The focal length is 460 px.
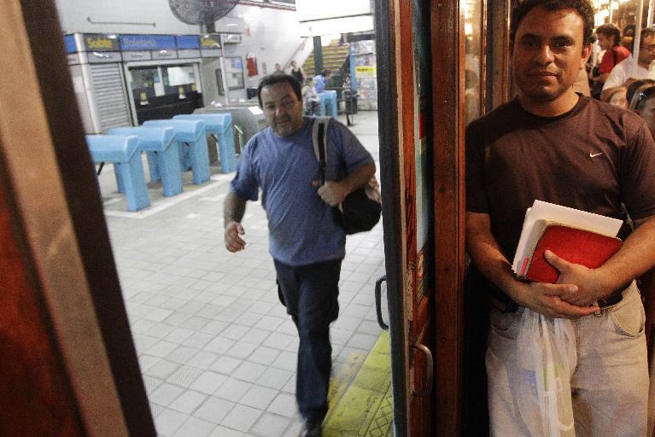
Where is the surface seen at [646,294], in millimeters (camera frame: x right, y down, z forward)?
(1457, 345, 2064)

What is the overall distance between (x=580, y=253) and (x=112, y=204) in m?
7.87

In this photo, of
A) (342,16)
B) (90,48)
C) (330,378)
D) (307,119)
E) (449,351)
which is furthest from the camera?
(90,48)

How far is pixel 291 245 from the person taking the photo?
2546 mm

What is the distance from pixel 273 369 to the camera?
343 cm

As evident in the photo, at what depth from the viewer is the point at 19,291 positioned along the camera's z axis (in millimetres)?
516

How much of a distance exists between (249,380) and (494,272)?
2181 millimetres

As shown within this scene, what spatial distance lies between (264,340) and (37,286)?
11.3ft

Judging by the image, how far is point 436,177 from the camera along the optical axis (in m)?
1.82

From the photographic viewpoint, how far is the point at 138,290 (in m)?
4.86

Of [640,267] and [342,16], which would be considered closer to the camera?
[640,267]

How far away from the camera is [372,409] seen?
3.01 meters

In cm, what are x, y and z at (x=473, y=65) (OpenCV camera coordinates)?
(80, -84, 249)

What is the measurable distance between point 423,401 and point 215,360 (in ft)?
6.80

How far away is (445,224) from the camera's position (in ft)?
6.06

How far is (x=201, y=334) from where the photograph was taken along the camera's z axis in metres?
3.97

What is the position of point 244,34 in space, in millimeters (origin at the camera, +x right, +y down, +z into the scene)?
(-3008, -6692, 16660)

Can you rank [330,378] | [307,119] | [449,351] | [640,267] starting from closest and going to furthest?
1. [640,267]
2. [449,351]
3. [307,119]
4. [330,378]

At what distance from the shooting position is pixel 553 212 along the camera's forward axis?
1527 millimetres

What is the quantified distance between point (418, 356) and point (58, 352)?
5.26 feet

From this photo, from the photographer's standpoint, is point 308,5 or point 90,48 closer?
point 308,5

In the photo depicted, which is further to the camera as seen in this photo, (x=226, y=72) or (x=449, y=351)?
(x=226, y=72)

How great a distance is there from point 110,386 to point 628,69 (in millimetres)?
6148
